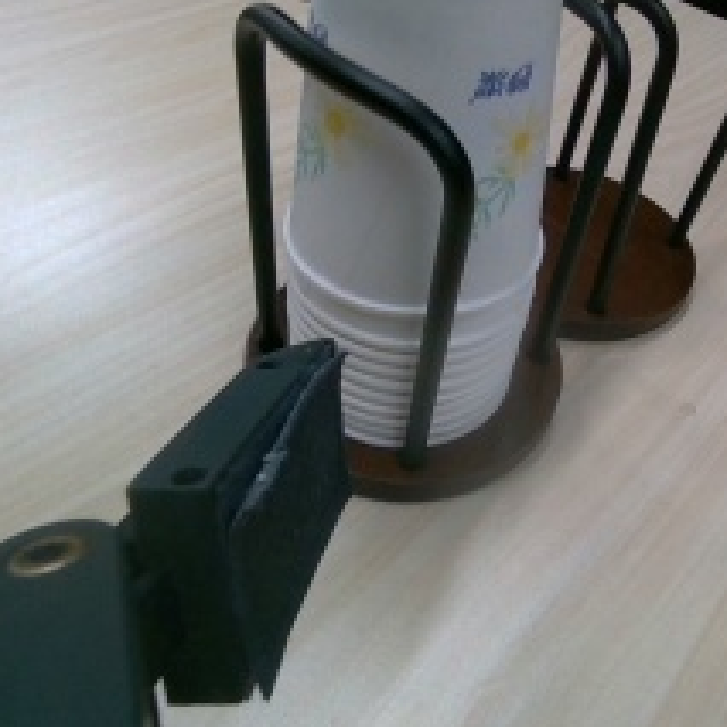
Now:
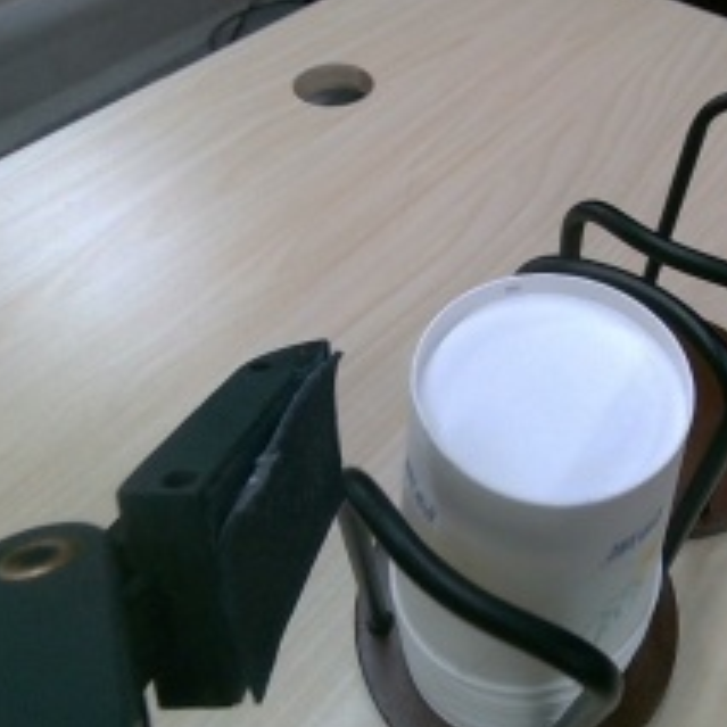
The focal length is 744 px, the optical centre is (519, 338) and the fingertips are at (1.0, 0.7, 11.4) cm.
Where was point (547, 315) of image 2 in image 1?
out of view
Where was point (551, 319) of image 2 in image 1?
out of view
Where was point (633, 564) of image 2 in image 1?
[507, 139]
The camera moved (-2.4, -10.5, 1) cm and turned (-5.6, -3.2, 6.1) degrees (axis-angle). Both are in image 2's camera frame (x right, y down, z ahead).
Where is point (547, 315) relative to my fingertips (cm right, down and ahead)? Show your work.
Match in image 1: out of view, so can't triangulate
Depth by eye ≈ 16.4 cm
Right of the camera = (x - centre x) × depth / focal length = (547 - 519) × 16.4 / 744 = 0.6 cm
Down from the camera = (y - centre y) × depth / focal length = (315 - 338) × 16.4 / 744 = -0.5 cm
From the fingertips = (right, down, depth) - fingertips = (0.6, -0.5, 16.4) - (1.0, 0.7, 11.4) = (-0.4, -1.2, 5.0) cm
Between the fingers? no
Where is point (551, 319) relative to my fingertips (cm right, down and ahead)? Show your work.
Match in image 1: out of view, so can't triangulate
Depth by eye ≈ 16.4 cm
Right of the camera = (x - centre x) × depth / focal length = (551 - 519) × 16.4 / 744 = 0.7 cm
Down from the camera = (y - centre y) × depth / focal length = (319 - 338) × 16.4 / 744 = -0.4 cm
From the fingertips = (right, down, depth) - fingertips = (0.7, -0.4, 16.4) - (1.0, 0.7, 11.4) = (-0.3, -1.1, 5.0) cm
Between the fingers? no
